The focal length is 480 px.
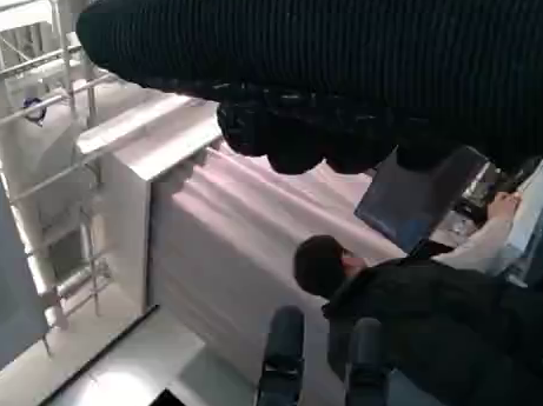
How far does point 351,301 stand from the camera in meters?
1.105

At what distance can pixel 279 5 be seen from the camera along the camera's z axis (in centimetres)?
7.3

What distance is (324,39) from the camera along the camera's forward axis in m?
0.071

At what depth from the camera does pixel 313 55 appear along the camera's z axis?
7.2 cm

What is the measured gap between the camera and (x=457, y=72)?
0.063 metres

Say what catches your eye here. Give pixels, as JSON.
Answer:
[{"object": "person", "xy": [450, 339]}]

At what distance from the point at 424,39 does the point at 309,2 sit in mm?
18

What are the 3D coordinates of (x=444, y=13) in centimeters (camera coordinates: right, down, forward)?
(2.3, -2.5, 6.3)

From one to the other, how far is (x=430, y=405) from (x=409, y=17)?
0.986 m

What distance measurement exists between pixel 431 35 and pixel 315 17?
17 millimetres

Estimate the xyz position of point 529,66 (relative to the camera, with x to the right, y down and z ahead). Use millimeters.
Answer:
(33, -17, 59)

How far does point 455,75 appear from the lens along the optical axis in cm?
6.4

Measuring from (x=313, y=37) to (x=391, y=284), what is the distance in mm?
1065

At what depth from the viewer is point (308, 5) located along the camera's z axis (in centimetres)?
7.0

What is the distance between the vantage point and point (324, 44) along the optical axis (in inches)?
2.79
